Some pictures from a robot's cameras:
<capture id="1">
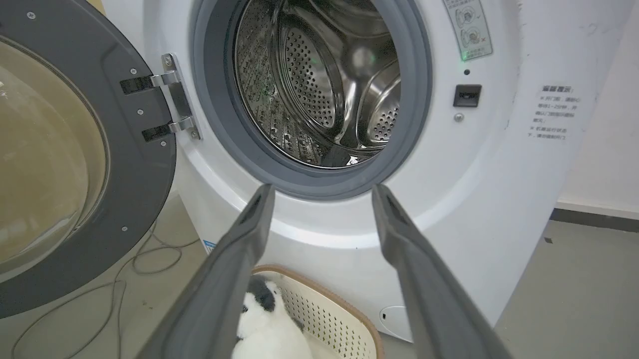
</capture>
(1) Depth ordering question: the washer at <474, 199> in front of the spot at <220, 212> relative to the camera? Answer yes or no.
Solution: Yes
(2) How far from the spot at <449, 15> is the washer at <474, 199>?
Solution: 18.6 cm
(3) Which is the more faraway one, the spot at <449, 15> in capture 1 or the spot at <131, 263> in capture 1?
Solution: The spot at <131, 263> in capture 1
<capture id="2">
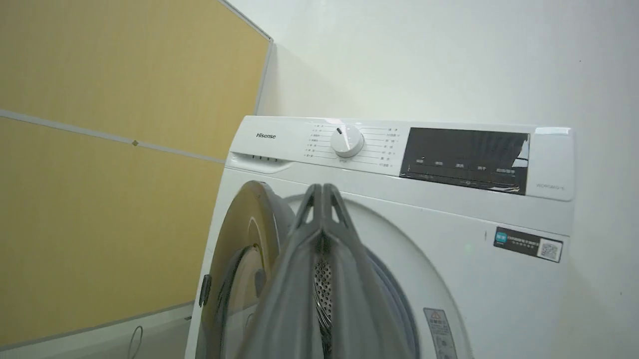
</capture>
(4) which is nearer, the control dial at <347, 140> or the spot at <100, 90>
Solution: The control dial at <347, 140>
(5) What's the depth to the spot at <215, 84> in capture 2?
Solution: 119.2 cm
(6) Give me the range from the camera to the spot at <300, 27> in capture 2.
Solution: 136.3 cm
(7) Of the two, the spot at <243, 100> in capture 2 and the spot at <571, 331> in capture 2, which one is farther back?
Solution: The spot at <243, 100> in capture 2
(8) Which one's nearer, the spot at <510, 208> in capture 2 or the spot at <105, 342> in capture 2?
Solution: The spot at <510, 208> in capture 2
